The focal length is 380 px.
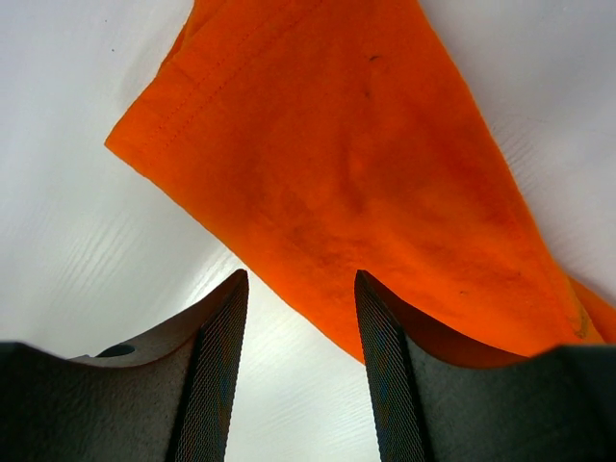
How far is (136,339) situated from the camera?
84 millimetres

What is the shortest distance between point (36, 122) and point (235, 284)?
0.160 meters

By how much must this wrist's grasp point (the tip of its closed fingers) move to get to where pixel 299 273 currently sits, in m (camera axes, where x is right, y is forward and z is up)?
(-0.001, 0.049, -0.003)

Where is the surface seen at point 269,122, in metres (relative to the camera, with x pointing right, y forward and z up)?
(-0.017, 0.164, 0.048)

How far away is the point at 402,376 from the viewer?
0.266ft

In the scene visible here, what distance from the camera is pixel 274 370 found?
0.878 feet

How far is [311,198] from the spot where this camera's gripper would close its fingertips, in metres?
0.044

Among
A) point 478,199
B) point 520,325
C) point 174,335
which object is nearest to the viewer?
point 174,335

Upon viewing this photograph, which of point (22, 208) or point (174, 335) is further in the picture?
point (22, 208)

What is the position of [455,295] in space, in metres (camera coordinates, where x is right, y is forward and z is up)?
(0.073, 0.188, -0.031)

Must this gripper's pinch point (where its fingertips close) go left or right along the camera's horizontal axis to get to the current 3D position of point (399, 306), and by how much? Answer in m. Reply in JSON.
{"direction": "right", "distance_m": 0.029}

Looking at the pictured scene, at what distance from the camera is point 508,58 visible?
14.3cm

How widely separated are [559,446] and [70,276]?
292mm

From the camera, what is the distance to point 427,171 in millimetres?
164

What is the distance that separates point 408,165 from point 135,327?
225 mm

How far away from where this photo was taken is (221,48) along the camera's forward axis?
147 mm

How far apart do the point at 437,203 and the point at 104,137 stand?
170 mm

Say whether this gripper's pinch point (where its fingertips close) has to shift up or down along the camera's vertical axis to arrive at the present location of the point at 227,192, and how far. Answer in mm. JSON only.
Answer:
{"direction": "up", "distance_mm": 37}

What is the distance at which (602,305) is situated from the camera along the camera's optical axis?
7.33 inches

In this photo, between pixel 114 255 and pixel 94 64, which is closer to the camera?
pixel 94 64

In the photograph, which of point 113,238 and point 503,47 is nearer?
point 503,47

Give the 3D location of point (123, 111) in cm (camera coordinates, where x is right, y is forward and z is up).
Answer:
(-9.2, 18.6, 6.0)

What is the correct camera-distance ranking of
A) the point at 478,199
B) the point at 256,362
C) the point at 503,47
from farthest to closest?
the point at 256,362, the point at 478,199, the point at 503,47

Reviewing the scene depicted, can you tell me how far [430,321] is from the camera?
0.096 meters

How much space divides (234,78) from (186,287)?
0.140 metres

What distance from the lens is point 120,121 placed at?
0.529ft

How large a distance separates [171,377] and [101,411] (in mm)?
16
